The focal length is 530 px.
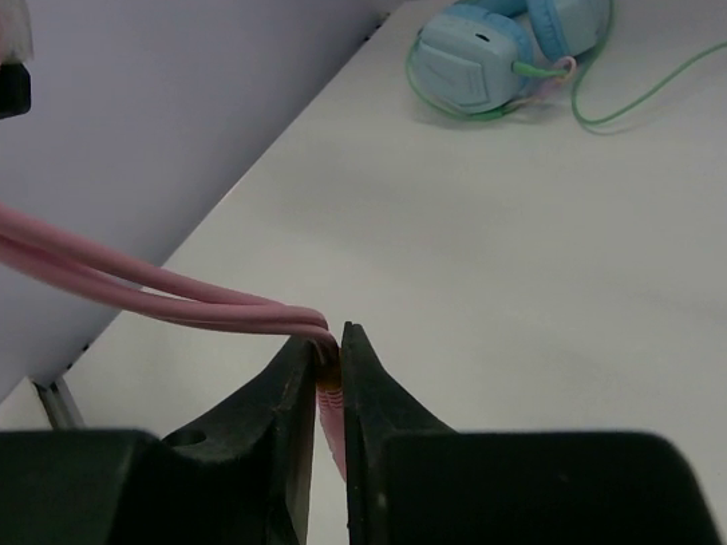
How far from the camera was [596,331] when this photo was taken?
1.071 feet

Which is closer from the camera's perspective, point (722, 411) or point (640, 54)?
point (722, 411)

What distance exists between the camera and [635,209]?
1.201ft

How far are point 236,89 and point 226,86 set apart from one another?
0.59 inches

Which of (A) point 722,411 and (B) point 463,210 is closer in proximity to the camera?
(A) point 722,411

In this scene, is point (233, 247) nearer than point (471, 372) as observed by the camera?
No

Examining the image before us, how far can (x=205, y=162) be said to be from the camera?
73.3 centimetres

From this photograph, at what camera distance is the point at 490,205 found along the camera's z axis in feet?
1.434

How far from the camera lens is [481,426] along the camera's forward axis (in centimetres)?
32.6

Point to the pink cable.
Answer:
(188, 295)

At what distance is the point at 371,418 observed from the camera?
79 mm

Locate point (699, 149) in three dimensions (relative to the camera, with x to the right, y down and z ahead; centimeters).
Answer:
(23.3, -8.5, 36.9)

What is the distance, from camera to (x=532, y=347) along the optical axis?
0.342 m

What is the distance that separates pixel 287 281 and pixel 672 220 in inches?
12.73

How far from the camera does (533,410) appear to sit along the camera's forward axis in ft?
1.037

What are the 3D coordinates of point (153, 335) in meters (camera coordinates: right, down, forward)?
(-0.231, 0.069, 0.575)

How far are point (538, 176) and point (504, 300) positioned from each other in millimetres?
120

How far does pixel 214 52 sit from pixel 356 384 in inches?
28.02
